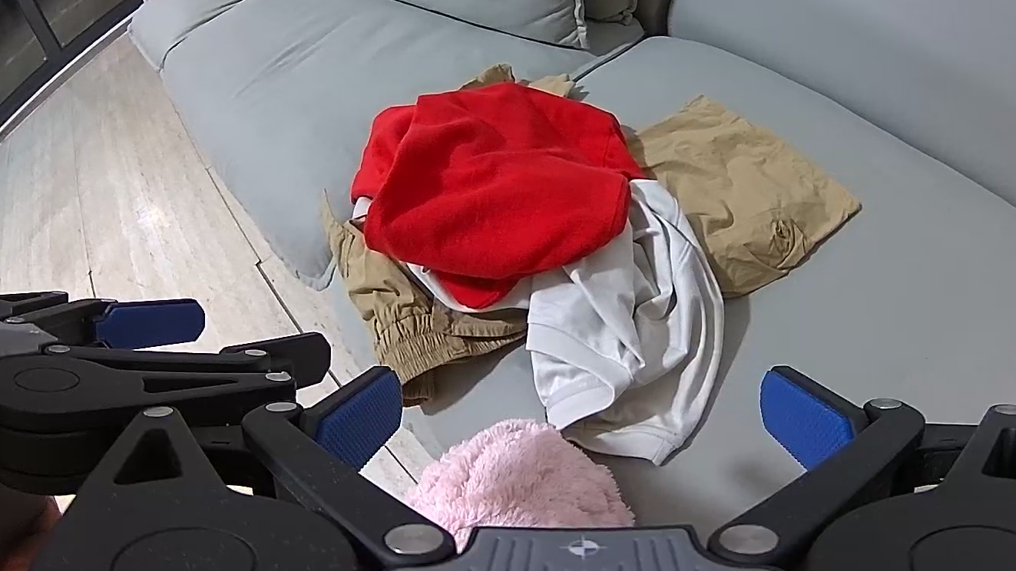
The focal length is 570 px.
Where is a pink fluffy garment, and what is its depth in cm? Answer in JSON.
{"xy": [515, 474], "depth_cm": 34.0}
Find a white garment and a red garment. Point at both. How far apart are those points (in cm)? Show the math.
White garment: pixel (622, 325), depth ≈ 41.9 cm
Red garment: pixel (490, 186), depth ≈ 43.3 cm
Gap across the image ≈ 14.4 cm
Depth gap = 43.3 - 41.9 = 1.4 cm
Total distance = √(gap across the image² + depth gap²) = √(14.4² + 1.4²) = 14.5 cm
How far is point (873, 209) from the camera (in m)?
0.560
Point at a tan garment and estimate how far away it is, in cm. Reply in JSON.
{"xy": [759, 204], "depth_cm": 53.0}
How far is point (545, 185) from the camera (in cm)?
45.0
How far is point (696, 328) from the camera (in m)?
0.438
